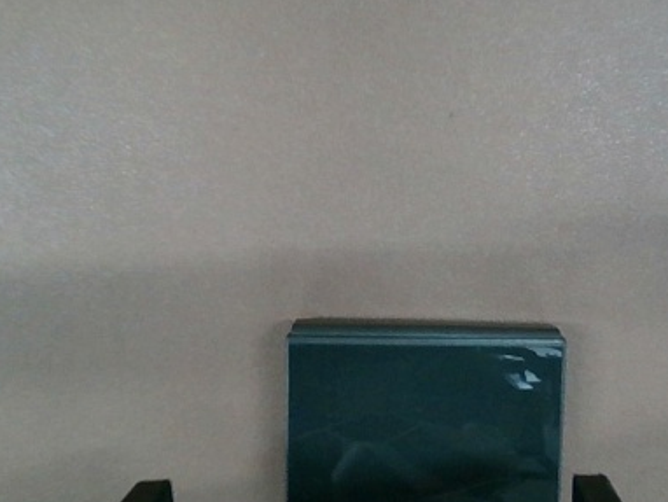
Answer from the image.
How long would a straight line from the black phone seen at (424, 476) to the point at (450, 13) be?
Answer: About 120 millimetres.
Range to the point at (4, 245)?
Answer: About 193 millimetres.
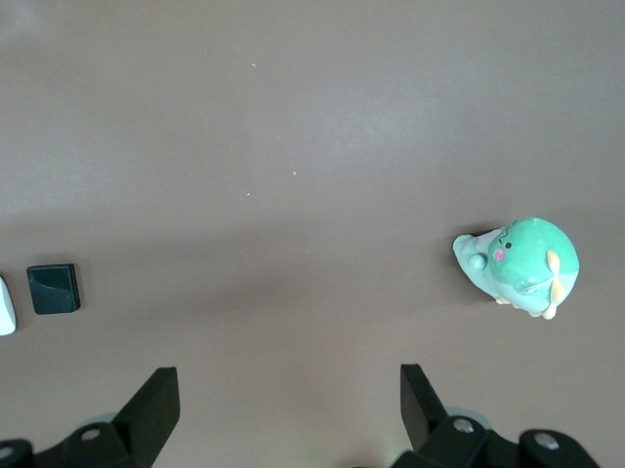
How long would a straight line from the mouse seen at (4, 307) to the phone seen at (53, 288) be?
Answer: About 99 millimetres.
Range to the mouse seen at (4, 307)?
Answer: About 643 millimetres.
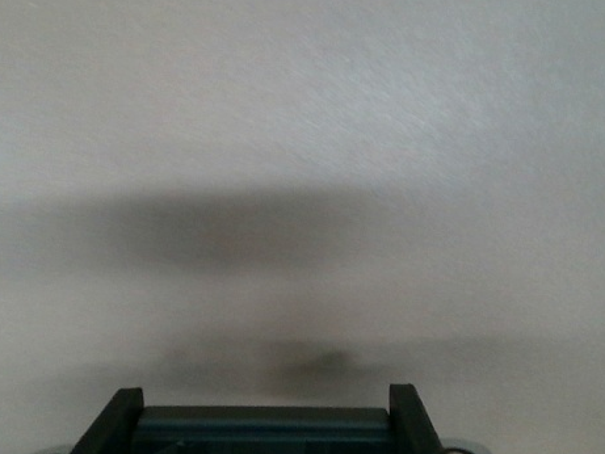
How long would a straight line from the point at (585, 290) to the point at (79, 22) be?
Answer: About 205 millimetres.
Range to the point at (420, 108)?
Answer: About 177 millimetres.
